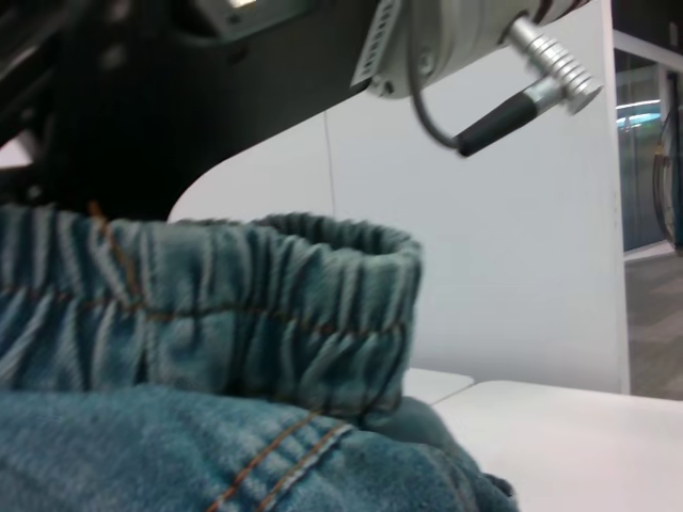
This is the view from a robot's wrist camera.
how far is it the spot at pixel (553, 148) to the spot at pixel (589, 194)
(in cm)
6.5 cm
Next: the spot at pixel (600, 294) or the spot at pixel (518, 418), which is closer to the camera?
the spot at pixel (518, 418)
In three-dimensional space, how far apart are the spot at pixel (608, 115) and the spot at pixel (518, 418)? (in cm)
33.2 cm
Give me the depth of the spot at pixel (589, 194). (in cm)
70.2 cm
Kindly provide the distance between the spot at pixel (588, 381) and the spot at pixel (617, 374). (in cm)
3.1 cm
Along the viewing direction, how far away is the spot at pixel (617, 374)? (in cm)
69.5 cm
Can you tell how far the spot at pixel (588, 381) is from the camera? (in cm)
71.3 cm
